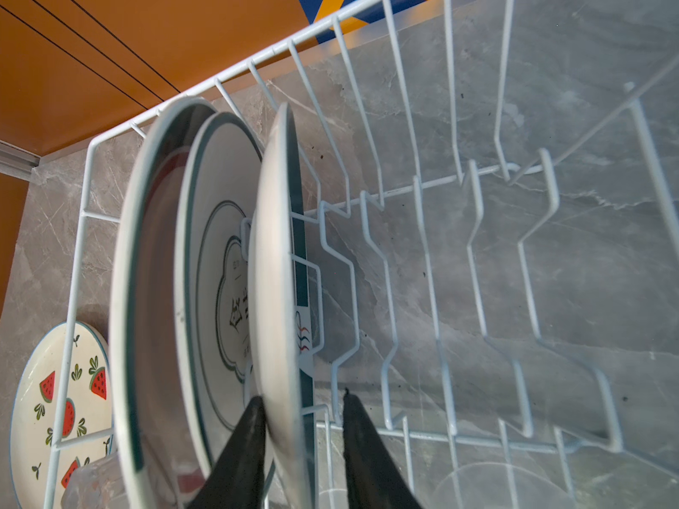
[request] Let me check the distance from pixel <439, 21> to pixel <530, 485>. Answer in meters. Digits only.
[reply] 0.315
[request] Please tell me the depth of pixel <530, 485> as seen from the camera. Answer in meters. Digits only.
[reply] 0.182
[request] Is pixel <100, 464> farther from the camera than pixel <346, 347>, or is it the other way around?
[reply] pixel <346, 347>
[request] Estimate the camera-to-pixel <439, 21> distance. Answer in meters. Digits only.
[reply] 0.247
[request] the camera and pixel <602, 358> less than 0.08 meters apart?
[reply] no
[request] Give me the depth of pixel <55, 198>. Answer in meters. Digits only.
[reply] 0.410
